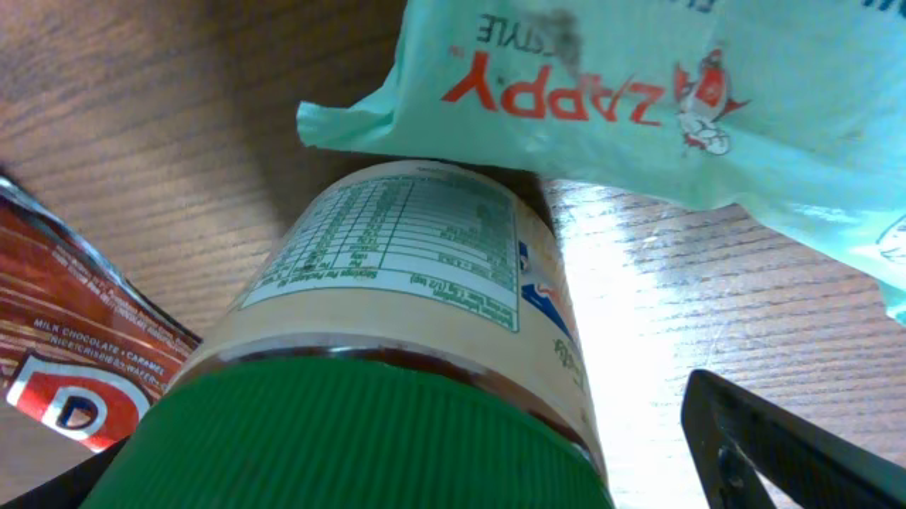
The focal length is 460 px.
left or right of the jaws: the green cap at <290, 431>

Easy: left.

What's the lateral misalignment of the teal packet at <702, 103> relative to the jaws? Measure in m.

0.037 m right or so.

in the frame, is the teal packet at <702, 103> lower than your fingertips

No.

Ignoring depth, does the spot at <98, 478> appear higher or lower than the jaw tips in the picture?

The spot at <98, 478> is lower in the picture.

